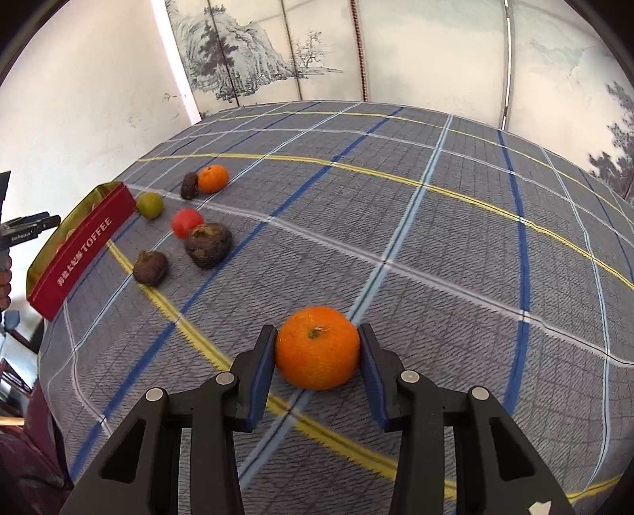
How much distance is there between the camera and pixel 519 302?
0.395 feet

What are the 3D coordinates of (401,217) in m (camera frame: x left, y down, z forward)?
(-0.069, -0.043, 0.185)

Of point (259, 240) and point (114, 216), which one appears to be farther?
point (114, 216)

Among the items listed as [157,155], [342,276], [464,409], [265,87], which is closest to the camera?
[464,409]

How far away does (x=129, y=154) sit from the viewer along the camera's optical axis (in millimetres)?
1210

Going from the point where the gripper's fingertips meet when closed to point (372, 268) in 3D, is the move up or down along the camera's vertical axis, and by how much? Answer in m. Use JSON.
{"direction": "up", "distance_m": 0.038}

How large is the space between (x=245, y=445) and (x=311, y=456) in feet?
0.111

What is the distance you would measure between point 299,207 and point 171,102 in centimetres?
193.6

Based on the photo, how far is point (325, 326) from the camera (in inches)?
4.09

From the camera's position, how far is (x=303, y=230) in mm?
191

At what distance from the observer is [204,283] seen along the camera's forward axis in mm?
170

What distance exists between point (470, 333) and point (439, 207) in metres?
0.117

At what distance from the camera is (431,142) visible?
0.278 meters

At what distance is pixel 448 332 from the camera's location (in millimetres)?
121

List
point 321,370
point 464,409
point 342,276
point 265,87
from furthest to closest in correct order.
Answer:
point 265,87, point 342,276, point 321,370, point 464,409

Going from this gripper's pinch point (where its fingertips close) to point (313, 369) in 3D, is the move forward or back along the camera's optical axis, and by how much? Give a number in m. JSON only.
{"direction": "back", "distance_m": 0.033}

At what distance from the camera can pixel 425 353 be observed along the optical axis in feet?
0.380

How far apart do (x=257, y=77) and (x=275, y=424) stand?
1495 mm

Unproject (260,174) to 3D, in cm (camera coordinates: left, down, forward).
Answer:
(6.4, -11.3, 26.6)

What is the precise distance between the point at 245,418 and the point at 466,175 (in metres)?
0.286

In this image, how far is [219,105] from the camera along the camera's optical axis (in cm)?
129.0

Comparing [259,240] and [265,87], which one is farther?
[265,87]

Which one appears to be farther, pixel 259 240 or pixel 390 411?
pixel 259 240

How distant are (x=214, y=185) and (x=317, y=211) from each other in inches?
5.25

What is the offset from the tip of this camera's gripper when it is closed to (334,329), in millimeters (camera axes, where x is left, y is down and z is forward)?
(-7, -11, -26)

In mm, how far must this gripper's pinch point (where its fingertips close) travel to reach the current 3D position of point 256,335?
37

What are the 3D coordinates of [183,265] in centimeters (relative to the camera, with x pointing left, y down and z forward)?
(11.3, -0.5, 18.7)
